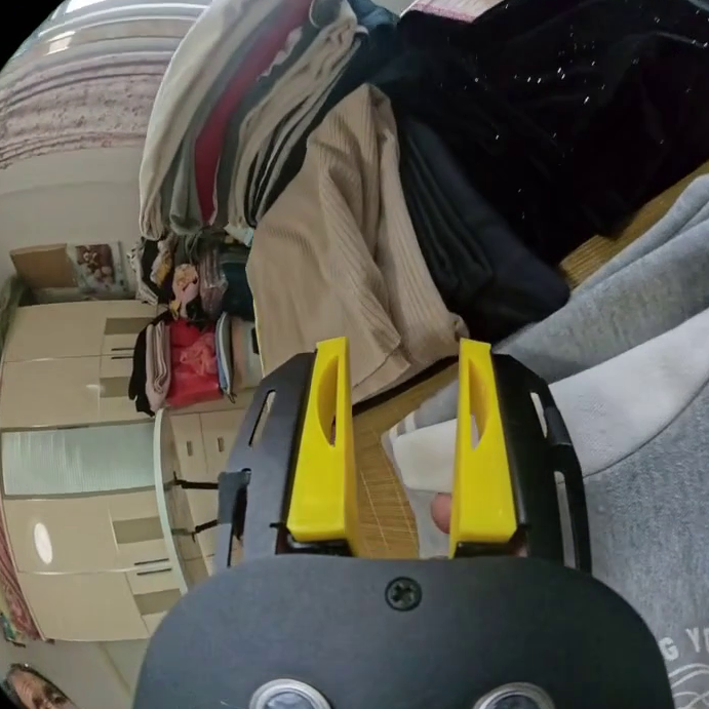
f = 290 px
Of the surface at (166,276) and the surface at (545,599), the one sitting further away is the surface at (166,276).
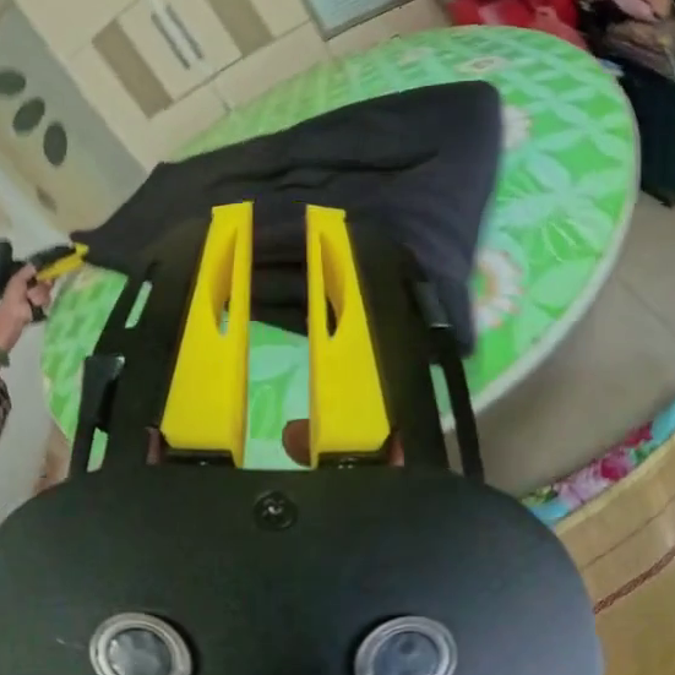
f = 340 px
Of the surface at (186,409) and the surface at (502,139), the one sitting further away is the surface at (502,139).
